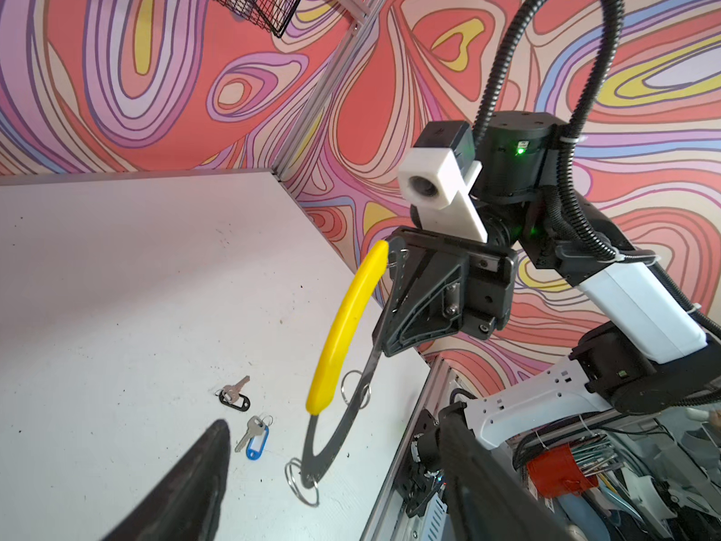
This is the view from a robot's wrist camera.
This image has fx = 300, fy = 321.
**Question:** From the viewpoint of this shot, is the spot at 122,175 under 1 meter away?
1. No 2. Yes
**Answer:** 2. Yes

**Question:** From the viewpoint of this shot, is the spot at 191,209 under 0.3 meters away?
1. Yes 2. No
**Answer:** 2. No

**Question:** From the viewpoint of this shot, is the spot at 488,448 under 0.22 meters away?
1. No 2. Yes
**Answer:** 1. No

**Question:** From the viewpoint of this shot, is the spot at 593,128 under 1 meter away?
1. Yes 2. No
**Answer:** 1. Yes

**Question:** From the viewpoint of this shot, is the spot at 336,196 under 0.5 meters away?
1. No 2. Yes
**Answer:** 1. No

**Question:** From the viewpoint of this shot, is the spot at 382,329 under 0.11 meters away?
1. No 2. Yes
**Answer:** 1. No

